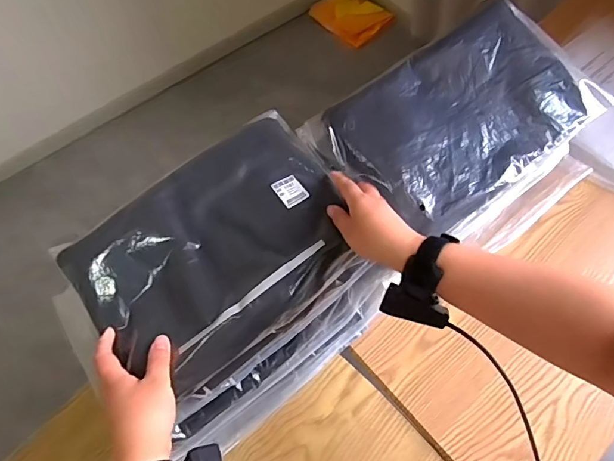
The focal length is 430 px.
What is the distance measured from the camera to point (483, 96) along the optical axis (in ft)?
1.759

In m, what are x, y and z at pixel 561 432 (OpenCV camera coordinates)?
(0.362, 0.286, 0.568)

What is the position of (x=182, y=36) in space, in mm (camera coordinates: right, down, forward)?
(-591, -951, 2205)

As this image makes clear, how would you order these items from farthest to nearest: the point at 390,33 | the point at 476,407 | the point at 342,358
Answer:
the point at 390,33 > the point at 342,358 > the point at 476,407

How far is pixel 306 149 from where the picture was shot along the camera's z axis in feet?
1.841

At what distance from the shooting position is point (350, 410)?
635mm

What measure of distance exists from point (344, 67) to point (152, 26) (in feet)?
3.036

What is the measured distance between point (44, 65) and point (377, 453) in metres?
2.460

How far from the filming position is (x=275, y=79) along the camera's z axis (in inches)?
88.89

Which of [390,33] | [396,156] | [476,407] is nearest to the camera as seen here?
[396,156]

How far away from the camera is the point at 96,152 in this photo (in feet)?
6.915

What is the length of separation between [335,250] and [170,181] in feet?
0.738

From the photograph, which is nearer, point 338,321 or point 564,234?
point 338,321

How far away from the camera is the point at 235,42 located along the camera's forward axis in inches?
88.62

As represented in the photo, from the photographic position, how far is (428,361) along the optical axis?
648 mm

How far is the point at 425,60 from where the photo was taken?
0.545 metres

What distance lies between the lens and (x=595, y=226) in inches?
27.86

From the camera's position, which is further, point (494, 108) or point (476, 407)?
point (476, 407)

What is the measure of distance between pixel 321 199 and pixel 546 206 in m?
0.443

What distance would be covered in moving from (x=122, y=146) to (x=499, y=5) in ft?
6.453

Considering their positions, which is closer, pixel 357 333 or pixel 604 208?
pixel 357 333

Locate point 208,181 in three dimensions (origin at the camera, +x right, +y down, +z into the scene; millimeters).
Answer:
(-115, -60, 548)

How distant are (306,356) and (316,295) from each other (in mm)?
152
